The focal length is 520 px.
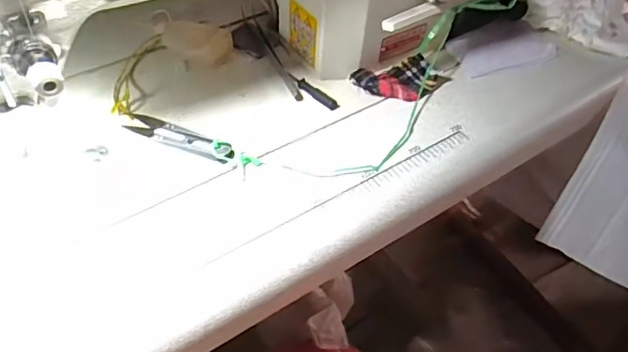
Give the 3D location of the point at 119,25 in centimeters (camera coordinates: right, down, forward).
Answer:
(-19.0, -14.7, 51.2)

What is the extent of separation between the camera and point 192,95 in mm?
468

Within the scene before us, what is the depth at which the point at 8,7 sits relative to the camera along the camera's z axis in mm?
284

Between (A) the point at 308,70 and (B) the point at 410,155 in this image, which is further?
(A) the point at 308,70

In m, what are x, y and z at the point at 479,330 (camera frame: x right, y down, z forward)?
(0.291, 0.273, 0.921)

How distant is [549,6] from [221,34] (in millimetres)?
331

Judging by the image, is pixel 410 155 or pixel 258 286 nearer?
pixel 258 286

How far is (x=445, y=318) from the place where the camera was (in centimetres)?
93.7

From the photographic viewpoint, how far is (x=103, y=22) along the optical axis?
0.508 meters

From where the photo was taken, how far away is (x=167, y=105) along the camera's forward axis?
457 mm

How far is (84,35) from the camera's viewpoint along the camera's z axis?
49.4 cm

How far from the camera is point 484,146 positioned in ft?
1.459

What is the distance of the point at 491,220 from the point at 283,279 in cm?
82.0

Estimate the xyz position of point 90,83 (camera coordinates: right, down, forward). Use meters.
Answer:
(-0.197, -0.082, 0.462)

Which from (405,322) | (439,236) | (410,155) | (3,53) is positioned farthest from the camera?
(439,236)

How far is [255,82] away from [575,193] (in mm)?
329

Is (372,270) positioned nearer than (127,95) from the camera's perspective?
No

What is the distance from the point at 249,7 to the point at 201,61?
9.0cm

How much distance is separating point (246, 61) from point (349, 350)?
0.330 meters

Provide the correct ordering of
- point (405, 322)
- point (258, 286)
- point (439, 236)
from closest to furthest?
point (258, 286)
point (405, 322)
point (439, 236)

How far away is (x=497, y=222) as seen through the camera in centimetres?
107.6

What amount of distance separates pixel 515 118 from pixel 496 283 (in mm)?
621

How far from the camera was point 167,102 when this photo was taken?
458mm
